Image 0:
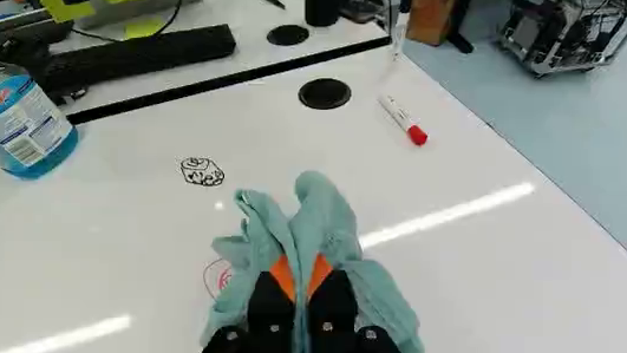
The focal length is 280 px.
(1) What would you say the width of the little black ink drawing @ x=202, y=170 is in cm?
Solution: roughly 6.5 cm
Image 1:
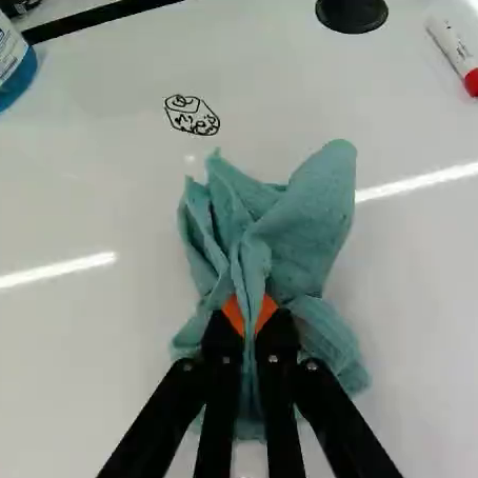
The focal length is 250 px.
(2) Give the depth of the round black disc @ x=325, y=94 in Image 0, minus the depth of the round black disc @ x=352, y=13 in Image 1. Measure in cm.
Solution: 17.2 cm
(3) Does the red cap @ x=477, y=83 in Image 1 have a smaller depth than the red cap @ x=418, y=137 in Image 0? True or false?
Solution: true
